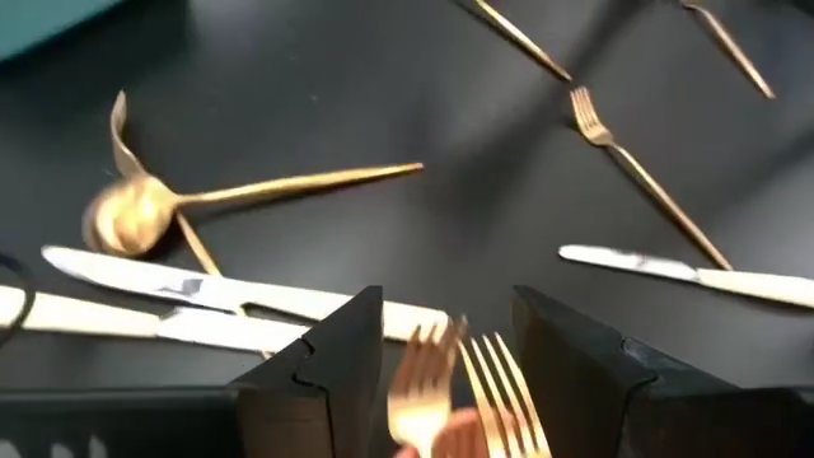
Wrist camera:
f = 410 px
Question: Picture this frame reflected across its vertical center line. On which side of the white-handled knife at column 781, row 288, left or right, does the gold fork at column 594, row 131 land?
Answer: right

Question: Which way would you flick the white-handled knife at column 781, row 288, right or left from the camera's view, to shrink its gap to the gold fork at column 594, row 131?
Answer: left

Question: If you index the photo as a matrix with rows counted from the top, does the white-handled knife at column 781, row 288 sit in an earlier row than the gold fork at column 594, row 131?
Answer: no

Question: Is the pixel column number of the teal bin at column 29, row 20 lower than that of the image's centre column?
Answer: yes

